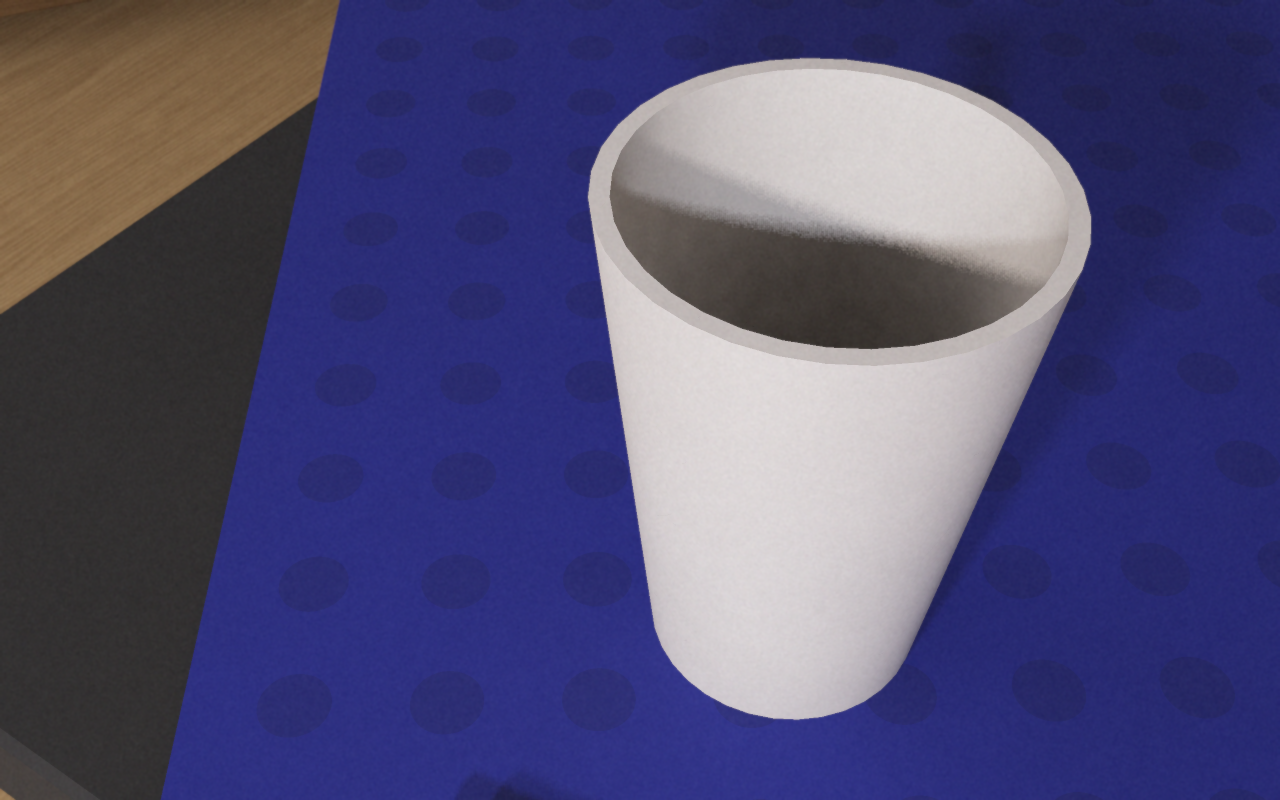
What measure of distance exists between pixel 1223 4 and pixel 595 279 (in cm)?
22.2

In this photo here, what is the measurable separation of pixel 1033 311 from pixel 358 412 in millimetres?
163

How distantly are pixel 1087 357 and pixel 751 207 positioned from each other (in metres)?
0.116

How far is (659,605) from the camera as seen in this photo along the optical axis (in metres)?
0.253

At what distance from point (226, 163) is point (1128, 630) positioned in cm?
24.3

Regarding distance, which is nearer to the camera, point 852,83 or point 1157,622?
point 852,83

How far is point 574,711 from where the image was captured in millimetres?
255

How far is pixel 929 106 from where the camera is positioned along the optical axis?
22.5 cm

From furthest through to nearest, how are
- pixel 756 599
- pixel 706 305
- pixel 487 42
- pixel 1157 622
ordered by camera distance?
pixel 487 42 → pixel 1157 622 → pixel 706 305 → pixel 756 599

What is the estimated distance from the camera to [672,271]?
23.7 centimetres

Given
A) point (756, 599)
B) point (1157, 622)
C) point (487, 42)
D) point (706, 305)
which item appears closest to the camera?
point (756, 599)

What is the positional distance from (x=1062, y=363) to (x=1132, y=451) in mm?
28

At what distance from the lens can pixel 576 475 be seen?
0.294m

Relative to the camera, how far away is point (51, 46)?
169.7cm

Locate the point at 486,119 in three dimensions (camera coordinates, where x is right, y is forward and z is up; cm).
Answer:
(-4.0, 38.3, 7.4)

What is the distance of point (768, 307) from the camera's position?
0.833ft

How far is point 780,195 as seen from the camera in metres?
0.240

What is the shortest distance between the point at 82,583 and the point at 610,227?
0.140 meters

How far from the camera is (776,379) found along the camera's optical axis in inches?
7.23

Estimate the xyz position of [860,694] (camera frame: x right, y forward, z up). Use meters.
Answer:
(0.038, 0.254, -0.051)

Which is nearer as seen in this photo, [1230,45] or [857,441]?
[857,441]

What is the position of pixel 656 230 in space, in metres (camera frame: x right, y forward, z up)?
(0.003, 0.229, 0.027)

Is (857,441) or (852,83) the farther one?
(852,83)
